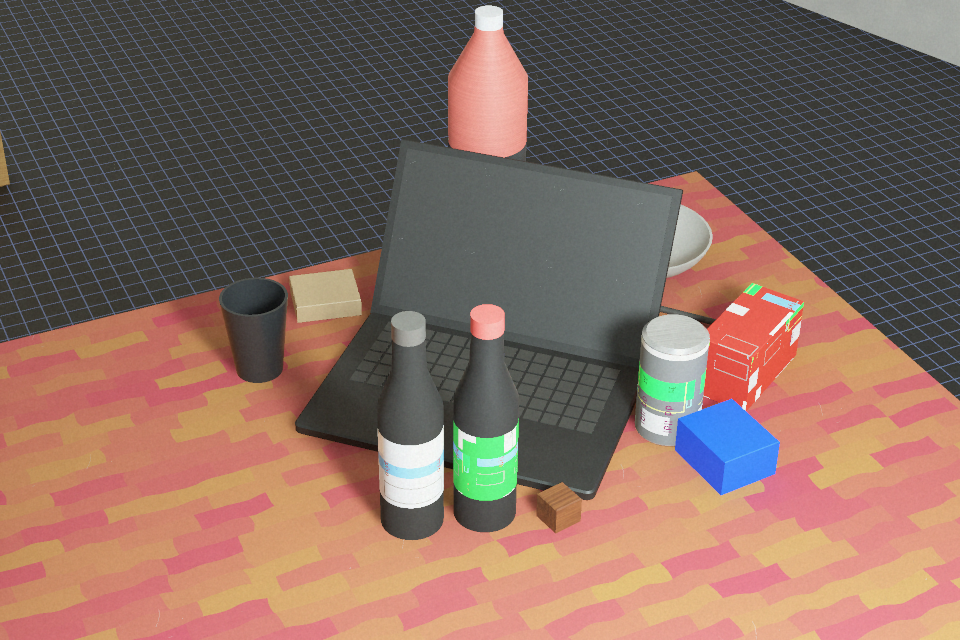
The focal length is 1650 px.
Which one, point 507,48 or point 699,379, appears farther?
point 507,48

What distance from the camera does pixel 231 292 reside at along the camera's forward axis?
1.73 metres

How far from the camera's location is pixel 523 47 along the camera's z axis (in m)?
4.09

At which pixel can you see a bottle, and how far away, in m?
(485, 429), 1.484 m

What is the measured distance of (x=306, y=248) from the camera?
333.7 cm

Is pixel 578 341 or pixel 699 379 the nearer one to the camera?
pixel 699 379

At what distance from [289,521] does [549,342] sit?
369 mm

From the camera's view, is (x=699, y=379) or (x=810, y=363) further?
(x=810, y=363)

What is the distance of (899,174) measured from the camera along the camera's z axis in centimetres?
360.0

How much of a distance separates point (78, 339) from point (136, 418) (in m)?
0.16

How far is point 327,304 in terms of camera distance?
182.4 centimetres

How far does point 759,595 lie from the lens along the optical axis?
4.896 ft

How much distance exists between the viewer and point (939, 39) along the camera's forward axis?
4036 millimetres

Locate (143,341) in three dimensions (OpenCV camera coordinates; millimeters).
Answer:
(-367, 23, 1800)

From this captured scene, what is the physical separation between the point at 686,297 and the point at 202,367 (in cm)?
54.9

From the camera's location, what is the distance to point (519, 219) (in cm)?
177.9

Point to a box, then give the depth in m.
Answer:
(325, 295), 1.837 m

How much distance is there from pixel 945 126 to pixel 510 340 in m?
2.29

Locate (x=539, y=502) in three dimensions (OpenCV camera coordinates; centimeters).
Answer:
(5.6, 17.2, 156.1)
